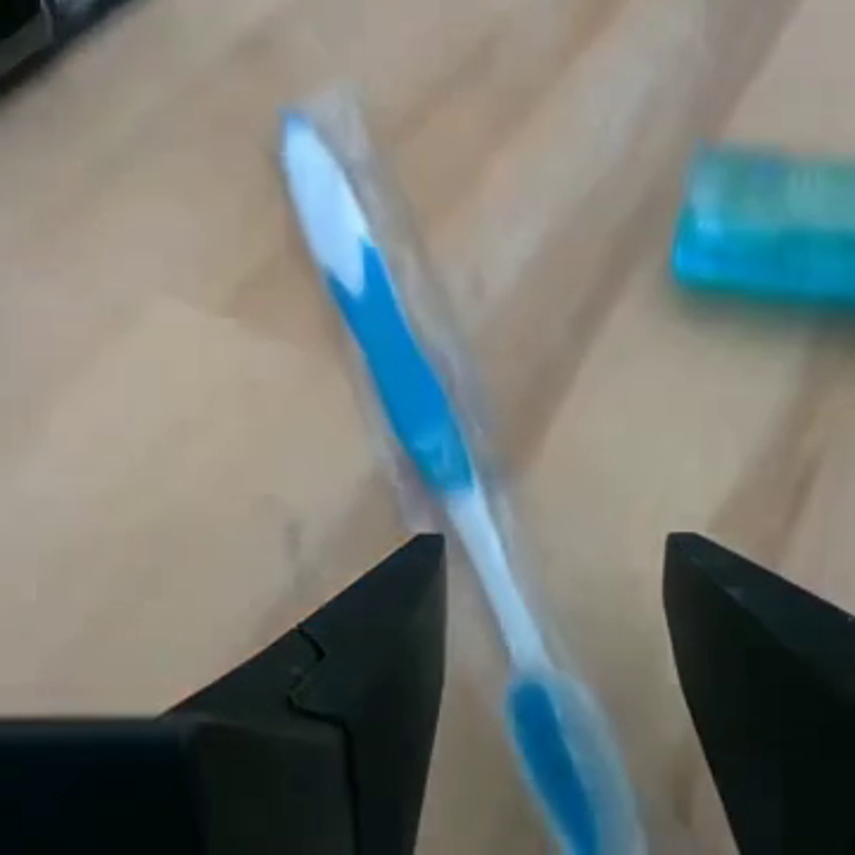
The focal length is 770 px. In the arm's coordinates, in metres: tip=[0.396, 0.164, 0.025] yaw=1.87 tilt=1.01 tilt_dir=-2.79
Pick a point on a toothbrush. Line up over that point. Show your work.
Toothbrush: at (554, 720)
Where the gripper would land: (554, 621)
Offset right in the picture ≈ -0.001 m
Offset up in the picture ≈ -0.016 m
Picture right, in the arm's axes = (cos(yaw), sin(yaw)) = (cos(1.87), sin(1.87)) = (-0.295, 0.956)
Picture up, in the arm's axes = (-sin(yaw), cos(yaw)) = (-0.956, -0.295)
Move = offset right × picture right + offset up × picture up = -0.001 × (-0.295, 0.956) + (-0.016) × (-0.956, -0.295) = (0.016, 0.004) m
Target = tip + move = (0.396, 0.164) + (0.016, 0.004) = (0.412, 0.168) m
Distance to move = √(0.016² + 0.004²) = 0.016 m
Lined up before moving (within 0.02 m)? 0.016 < 0.02, so yes
